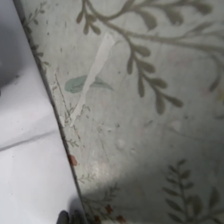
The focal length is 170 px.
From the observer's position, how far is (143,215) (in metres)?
0.07

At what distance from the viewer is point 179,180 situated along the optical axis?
0.07m

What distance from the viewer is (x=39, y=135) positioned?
0.09 meters

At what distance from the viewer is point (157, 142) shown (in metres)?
0.07

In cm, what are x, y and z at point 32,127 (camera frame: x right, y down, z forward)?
(-4.6, 0.8, 9.2)

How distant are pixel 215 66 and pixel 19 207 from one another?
0.427 ft

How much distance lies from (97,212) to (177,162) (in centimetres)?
4.5

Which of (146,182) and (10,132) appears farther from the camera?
(10,132)

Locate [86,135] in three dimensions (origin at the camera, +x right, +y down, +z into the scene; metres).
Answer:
(-0.012, 0.010, 0.081)

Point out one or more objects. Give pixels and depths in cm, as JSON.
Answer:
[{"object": "letter", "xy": [3, 145], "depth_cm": 10.2}]

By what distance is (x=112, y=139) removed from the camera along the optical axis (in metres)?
0.08

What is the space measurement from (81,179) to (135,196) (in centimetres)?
2.7

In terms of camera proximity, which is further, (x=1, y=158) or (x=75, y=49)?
(x=1, y=158)

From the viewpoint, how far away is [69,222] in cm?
7.8

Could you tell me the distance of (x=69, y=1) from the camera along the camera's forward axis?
0.08 m

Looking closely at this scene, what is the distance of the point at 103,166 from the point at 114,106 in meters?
0.03

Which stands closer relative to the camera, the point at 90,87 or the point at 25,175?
the point at 90,87

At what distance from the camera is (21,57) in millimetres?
88
